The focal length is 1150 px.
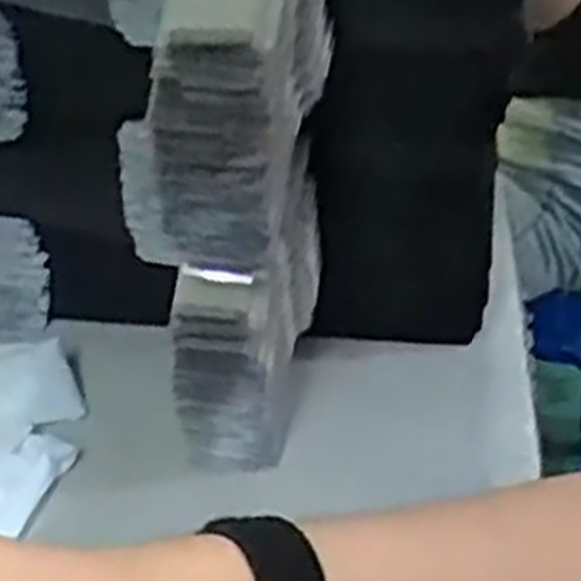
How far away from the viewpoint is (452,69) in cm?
46.2

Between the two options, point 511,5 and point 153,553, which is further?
point 511,5

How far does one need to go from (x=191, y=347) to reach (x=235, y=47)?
0.409ft

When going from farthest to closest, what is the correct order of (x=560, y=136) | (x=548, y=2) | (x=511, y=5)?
(x=560, y=136) > (x=548, y=2) > (x=511, y=5)

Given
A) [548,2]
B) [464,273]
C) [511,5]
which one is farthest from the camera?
[548,2]

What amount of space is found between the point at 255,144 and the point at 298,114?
0.133 ft

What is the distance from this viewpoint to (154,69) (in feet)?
1.278

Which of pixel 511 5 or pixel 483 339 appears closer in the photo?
pixel 511 5

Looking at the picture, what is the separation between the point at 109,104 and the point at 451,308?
0.582 ft

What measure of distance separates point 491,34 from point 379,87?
0.046m

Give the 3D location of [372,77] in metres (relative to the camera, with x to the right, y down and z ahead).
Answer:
(0.030, -0.081, 0.468)

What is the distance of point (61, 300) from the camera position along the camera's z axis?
1.827ft

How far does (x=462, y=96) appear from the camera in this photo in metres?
0.473

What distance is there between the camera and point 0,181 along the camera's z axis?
20.78 inches

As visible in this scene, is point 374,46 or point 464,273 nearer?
point 374,46

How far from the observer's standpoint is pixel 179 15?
1.260 ft

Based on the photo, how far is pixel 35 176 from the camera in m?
0.521

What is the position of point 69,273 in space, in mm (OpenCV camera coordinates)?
(-105, -9, 545)

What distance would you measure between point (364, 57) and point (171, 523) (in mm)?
202

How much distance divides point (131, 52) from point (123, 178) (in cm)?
5.7

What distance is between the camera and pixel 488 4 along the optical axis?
1.478ft

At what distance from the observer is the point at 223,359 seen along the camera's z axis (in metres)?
0.454

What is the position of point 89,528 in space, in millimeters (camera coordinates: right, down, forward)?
(-85, 101, 478)
